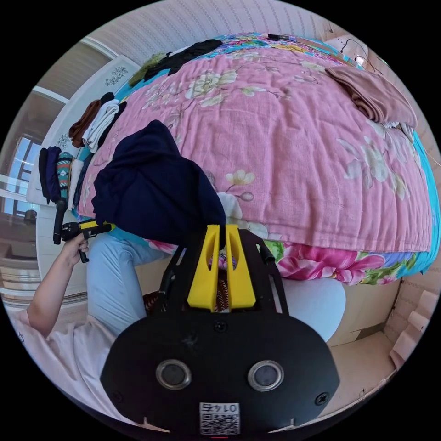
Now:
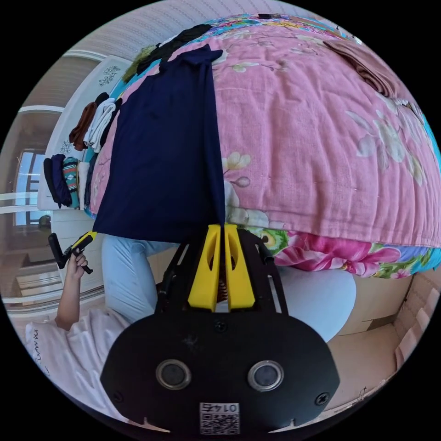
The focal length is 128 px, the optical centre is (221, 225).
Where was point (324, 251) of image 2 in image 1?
[316, 260]
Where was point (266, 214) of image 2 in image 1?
[265, 226]
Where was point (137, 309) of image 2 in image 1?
[123, 320]
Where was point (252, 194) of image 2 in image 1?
[255, 207]
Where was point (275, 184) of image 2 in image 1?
[275, 200]
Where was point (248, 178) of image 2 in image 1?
[252, 193]
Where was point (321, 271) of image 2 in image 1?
[313, 280]
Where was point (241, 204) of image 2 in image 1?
[244, 216]
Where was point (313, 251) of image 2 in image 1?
[306, 259]
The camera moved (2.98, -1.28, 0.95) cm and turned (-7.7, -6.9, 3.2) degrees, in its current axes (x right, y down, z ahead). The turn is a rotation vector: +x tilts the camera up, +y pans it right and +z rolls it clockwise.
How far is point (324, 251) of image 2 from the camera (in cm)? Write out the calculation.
Match in image 1: (316, 260)
Lens distortion: too large to triangulate
Estimated depth ≈ 15.3 cm
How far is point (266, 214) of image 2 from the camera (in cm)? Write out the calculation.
Match in image 1: (265, 226)
Lens distortion: small
Without the rotation = (265, 226) rotated by (7.7, 6.9, -3.2) degrees = (283, 205)
Shift in x = 283 − 266 = 17 px
Pixels from centre = 283 − 221 = 62 px
Depth = (focal length × move right − pixels from centre × move ahead) ÷ shift = (128 × 2.98 − 62 × 0.95) ÷ 17 = (381.44 − 58.9) ÷ 17 = 322.54 ÷ 17 = 19.0 cm
